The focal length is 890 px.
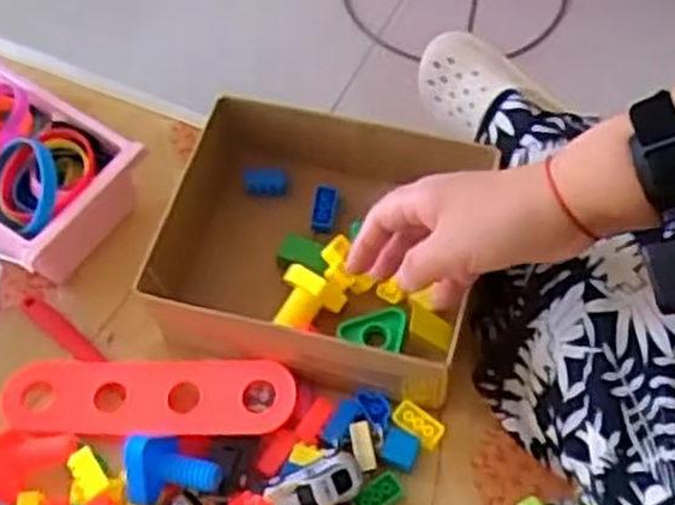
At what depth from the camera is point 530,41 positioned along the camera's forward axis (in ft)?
4.388

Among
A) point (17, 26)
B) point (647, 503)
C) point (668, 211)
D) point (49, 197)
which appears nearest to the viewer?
point (668, 211)

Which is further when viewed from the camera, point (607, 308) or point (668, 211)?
point (607, 308)

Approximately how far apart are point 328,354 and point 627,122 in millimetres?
237

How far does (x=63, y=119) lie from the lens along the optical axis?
2.107ft

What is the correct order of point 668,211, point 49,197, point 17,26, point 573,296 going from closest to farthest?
point 668,211 → point 573,296 → point 49,197 → point 17,26

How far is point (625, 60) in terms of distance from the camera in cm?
130.5

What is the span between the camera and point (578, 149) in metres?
0.446

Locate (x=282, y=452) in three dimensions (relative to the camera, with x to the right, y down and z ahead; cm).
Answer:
(-3.6, 13.0, 58.6)

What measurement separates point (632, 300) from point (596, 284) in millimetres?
22

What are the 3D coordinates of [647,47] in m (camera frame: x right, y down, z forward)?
(0.449, -0.297, 1.287)

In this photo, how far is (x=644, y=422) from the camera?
492mm

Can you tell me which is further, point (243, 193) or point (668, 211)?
point (243, 193)

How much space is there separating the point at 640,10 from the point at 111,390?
1003 millimetres

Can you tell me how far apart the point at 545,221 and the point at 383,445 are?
202mm

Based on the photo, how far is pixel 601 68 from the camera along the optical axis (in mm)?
1307

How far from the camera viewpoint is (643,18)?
129.3cm

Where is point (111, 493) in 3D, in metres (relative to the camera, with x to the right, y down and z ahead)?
(-0.141, 0.150, 0.562)

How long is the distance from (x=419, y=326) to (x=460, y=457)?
8.9 cm

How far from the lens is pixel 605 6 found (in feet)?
4.236

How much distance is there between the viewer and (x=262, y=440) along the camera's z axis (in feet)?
1.919

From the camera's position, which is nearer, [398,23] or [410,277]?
[410,277]

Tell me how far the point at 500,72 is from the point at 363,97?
0.346 metres
